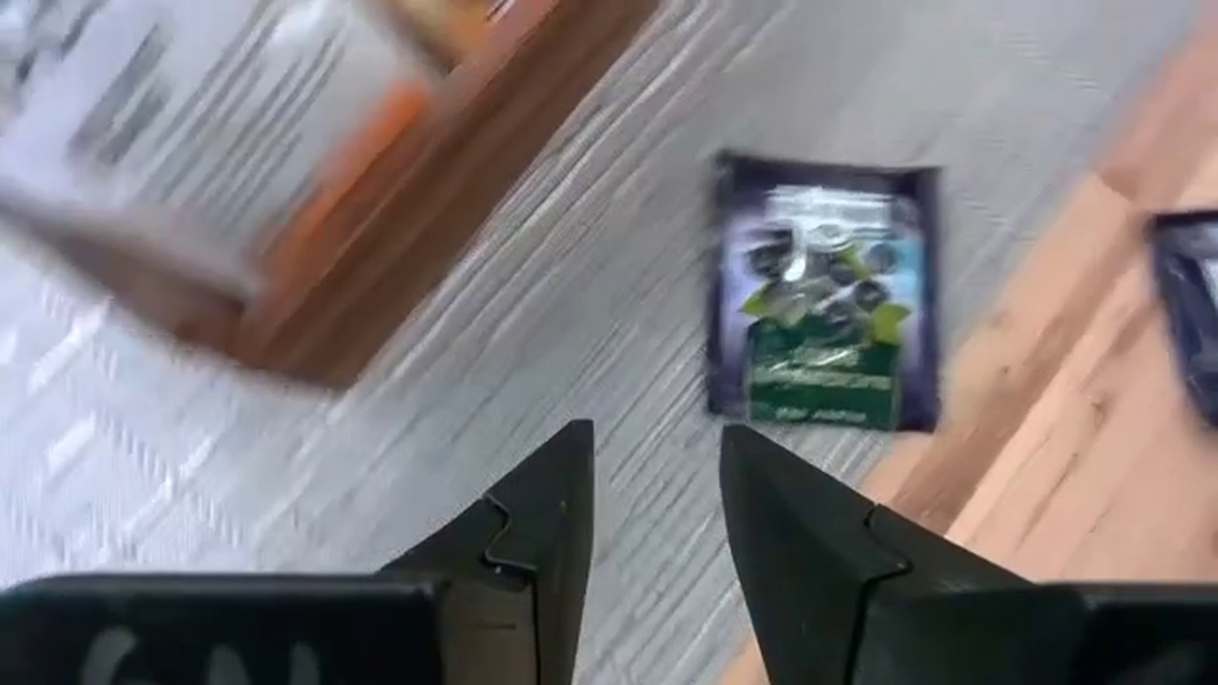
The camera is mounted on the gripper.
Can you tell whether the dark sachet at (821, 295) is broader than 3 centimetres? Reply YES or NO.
YES
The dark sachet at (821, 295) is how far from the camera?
169 millimetres
